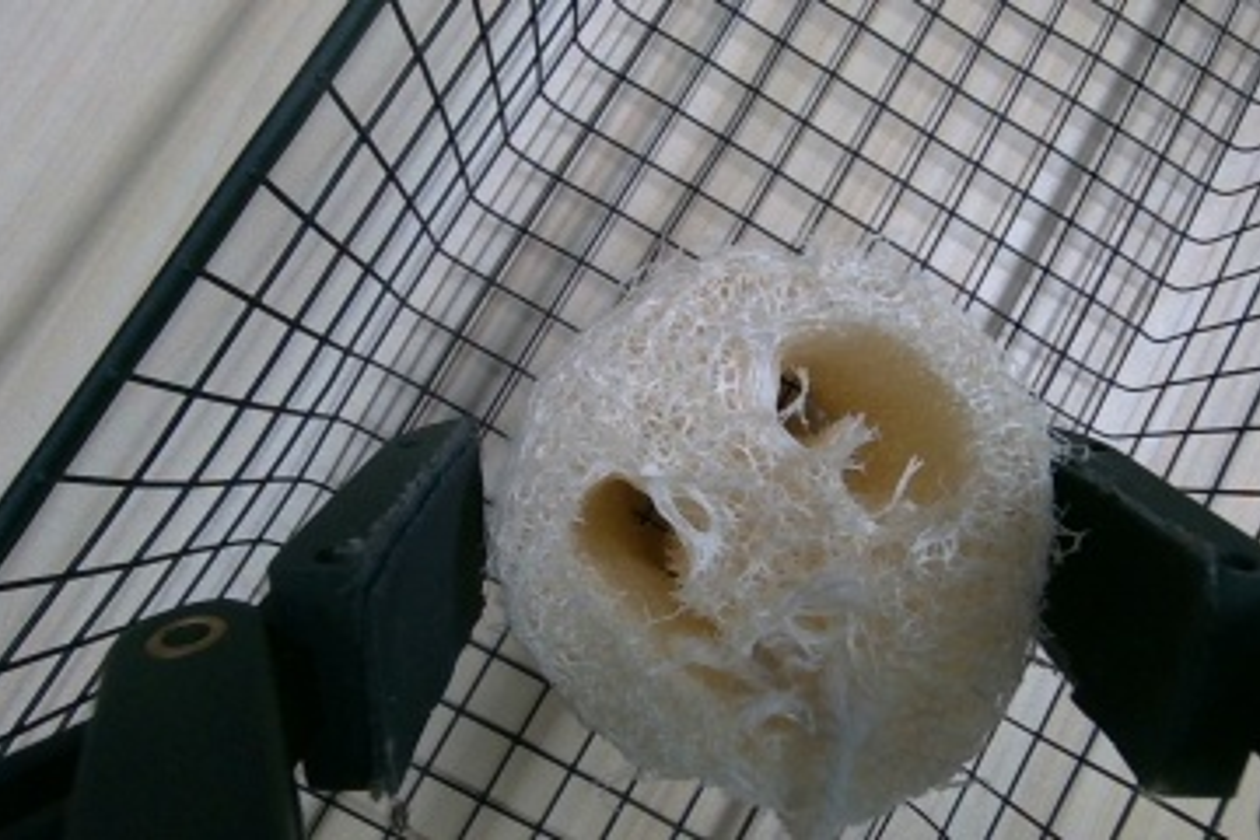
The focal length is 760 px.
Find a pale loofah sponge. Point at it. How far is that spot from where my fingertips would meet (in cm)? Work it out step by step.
Where the fingertips would meet: at (737, 470), depth ≈ 11.4 cm
Pale loofah sponge: at (771, 537), depth ≈ 7.0 cm
Ahead = object depth - fingertip depth = 7.0 - 11.4 = -4.4 cm
Right of the fingertips ≈ 0.0 cm
Down from the fingertips ≈ 0.3 cm
Straight-line distance = sqrt(ahead^2 + right^2 + down^2) = sqrt((-4.4)^2 + 0.0^2 + 0.3^2) = 4.4 cm
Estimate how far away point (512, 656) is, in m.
0.154
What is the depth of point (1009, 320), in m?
0.171
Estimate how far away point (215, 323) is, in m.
0.149
